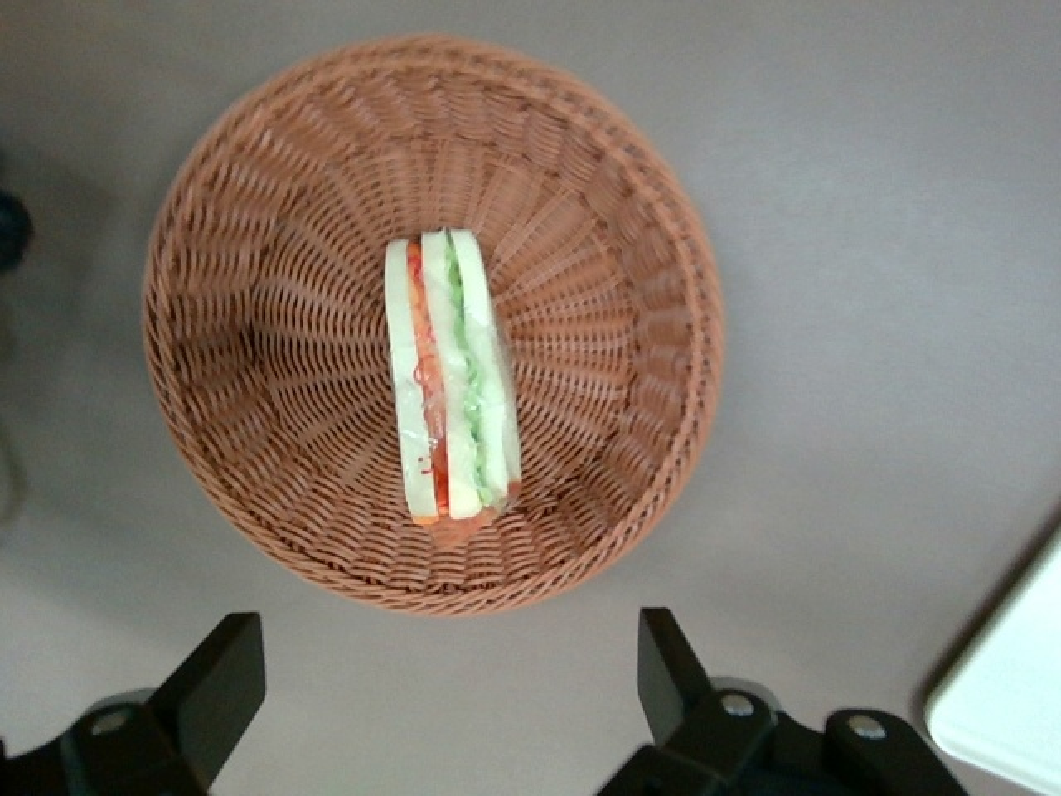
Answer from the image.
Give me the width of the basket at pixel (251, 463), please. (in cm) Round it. 29
